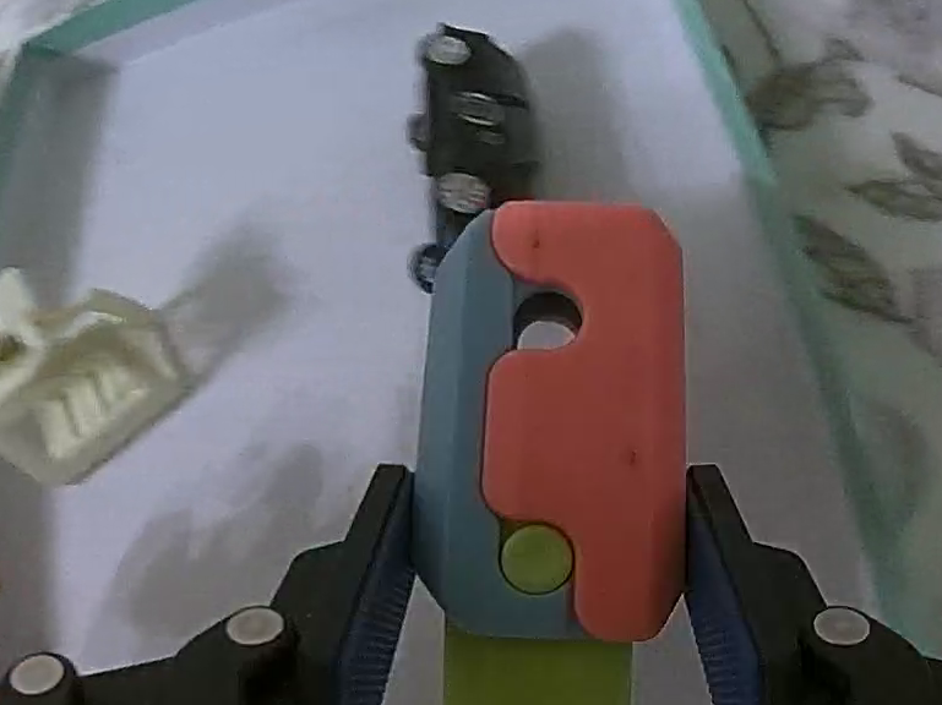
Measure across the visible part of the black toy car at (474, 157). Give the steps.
True span: about 2.7 cm
Edges: (423, 158), (538, 156)
Span in pixels = sqrt((538 - 423)^2 + (158 - 156)^2) = 115 px
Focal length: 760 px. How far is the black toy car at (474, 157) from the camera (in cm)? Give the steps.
Distance = focal length * true span / span in pixels = 760 * 2.7 / 115 = 17.8 cm
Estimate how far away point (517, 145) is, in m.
0.172
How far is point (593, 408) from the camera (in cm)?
11.1
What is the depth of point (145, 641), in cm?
15.4
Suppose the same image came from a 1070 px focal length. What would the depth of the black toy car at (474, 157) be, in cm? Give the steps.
Distance = focal length * true span / span in pixels = 1070 * 2.7 / 115 = 25.1 cm
